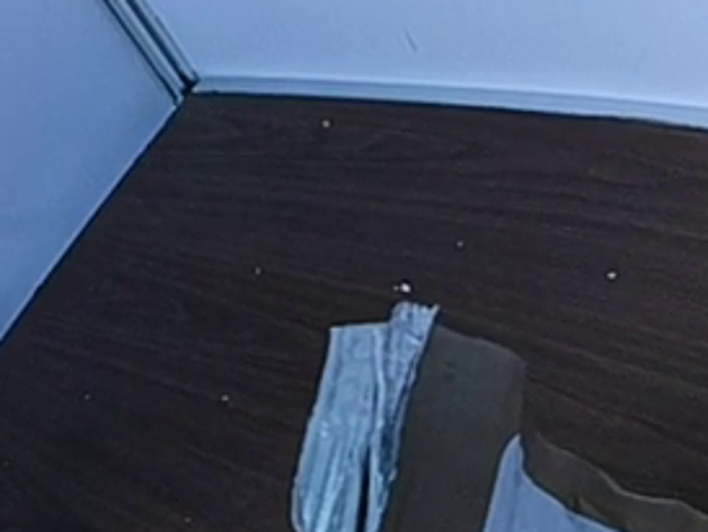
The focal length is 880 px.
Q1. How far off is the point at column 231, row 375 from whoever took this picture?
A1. Approximately 23.5 inches.

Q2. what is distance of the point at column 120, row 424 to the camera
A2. 24.1 inches.

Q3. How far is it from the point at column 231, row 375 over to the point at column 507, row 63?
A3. It comes to 12.6 inches.

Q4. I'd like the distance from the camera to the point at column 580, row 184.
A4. I'd say 22.8 inches.

